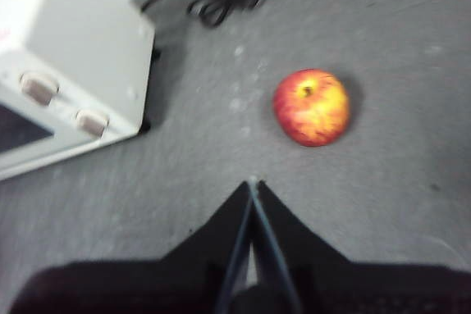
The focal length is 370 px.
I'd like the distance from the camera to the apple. Roughly 35 centimeters.
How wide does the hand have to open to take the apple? My estimate is 7 centimeters.
